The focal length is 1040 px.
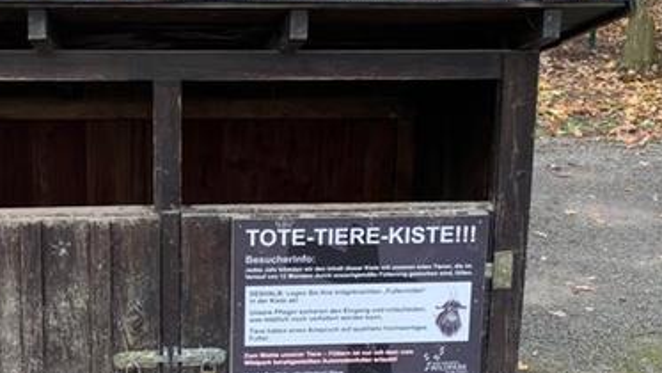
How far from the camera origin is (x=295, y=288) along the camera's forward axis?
3388 mm

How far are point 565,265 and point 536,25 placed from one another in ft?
11.6

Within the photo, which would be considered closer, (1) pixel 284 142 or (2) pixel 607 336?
(1) pixel 284 142

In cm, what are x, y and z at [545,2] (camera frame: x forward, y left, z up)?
(312, -64, 55)

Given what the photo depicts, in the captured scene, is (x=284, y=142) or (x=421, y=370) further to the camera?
(x=284, y=142)

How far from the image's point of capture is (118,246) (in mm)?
3265

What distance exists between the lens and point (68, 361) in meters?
3.33

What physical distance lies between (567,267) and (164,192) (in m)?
3.85

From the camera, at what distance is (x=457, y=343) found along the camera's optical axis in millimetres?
3519

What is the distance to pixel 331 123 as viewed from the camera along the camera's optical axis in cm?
453

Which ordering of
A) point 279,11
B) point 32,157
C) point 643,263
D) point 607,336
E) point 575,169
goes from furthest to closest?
1. point 575,169
2. point 643,263
3. point 607,336
4. point 32,157
5. point 279,11

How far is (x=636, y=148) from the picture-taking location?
30.6 ft

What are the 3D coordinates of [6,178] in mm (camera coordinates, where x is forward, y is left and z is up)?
(4381, 1398, 32)

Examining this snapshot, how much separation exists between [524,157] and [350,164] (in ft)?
4.29

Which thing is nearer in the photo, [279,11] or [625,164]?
[279,11]

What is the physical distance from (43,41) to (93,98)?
1.30 meters

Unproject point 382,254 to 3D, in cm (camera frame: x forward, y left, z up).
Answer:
(342, -16, -22)

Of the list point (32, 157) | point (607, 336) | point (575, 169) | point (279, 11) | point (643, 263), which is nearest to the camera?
point (279, 11)

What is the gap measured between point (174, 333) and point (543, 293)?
324 centimetres

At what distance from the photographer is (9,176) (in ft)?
14.4

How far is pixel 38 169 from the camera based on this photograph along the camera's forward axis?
441cm

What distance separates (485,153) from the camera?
12.8ft

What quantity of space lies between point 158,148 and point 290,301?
2.15 ft
